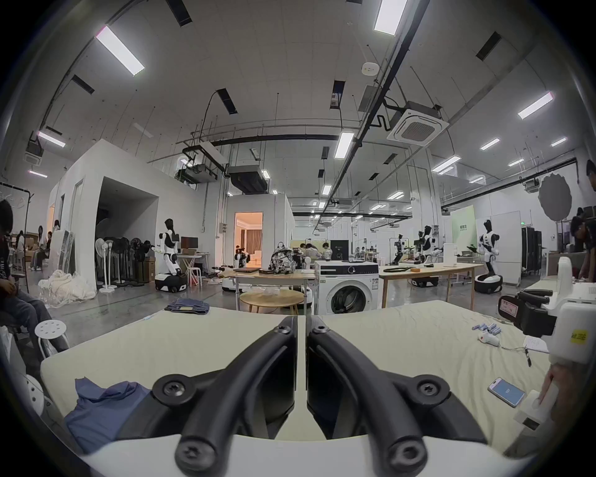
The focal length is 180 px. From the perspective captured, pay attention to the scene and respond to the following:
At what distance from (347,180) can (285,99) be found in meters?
6.059

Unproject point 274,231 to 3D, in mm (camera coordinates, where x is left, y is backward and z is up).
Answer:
(889, -6576, 272)

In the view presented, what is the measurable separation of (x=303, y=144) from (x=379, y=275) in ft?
22.108

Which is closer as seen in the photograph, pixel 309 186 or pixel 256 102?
pixel 256 102

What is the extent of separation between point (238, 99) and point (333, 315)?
5860 mm

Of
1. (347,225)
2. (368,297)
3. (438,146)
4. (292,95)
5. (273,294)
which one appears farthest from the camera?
(347,225)

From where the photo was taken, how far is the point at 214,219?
19.358 ft

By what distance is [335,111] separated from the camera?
4.609 meters

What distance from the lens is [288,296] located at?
79.30 inches

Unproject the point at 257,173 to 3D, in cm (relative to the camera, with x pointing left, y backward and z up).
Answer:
(129.8, -528.9, 207.8)

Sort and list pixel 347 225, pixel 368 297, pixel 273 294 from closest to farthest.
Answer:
pixel 368 297, pixel 273 294, pixel 347 225

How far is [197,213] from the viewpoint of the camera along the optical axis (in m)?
5.754

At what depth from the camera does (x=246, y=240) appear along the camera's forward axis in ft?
22.168

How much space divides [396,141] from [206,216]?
796.2 cm

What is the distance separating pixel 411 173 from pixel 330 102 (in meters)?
4.402

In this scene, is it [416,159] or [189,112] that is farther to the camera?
[416,159]

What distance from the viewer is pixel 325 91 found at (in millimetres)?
3818

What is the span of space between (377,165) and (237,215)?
23.524 feet

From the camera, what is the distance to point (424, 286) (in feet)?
11.488

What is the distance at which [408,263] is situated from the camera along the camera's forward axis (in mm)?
2021

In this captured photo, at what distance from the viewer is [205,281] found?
4471 millimetres

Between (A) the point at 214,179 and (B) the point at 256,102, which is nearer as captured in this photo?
(B) the point at 256,102

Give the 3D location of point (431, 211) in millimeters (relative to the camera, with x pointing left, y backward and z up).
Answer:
(-5222, -5614, 1076)
